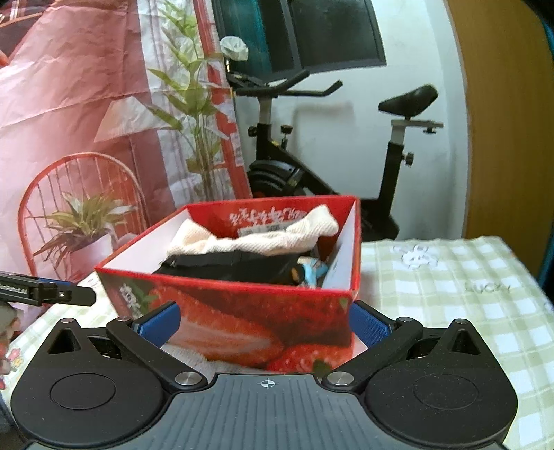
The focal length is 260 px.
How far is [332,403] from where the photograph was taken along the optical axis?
0.046m

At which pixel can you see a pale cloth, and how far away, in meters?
(194, 356), 0.261 meters

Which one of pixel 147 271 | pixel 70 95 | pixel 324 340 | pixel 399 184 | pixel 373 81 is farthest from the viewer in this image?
pixel 399 184

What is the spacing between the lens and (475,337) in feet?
0.205

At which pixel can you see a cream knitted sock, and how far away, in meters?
(262, 238), 0.361 meters

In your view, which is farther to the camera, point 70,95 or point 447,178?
point 447,178

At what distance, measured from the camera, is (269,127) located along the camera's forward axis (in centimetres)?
109.2

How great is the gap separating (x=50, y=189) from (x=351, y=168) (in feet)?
4.154

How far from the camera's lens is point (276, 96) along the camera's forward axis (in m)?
1.003

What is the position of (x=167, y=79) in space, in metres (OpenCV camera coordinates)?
(-0.339, -0.564, 0.723)

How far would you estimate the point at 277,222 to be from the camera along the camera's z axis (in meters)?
0.416

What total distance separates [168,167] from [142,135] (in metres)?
0.147

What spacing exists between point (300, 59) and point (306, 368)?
1543 mm

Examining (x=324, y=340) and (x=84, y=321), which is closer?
(x=324, y=340)

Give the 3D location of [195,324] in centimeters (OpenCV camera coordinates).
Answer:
(-7.1, 8.3, 24.6)

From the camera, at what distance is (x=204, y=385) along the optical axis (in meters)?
0.055

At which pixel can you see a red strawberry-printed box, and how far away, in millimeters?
(242, 311), 212 millimeters

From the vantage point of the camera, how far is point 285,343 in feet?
0.701

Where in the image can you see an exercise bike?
[311,172]

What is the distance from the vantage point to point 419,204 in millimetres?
1124

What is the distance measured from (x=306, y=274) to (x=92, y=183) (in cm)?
64.4
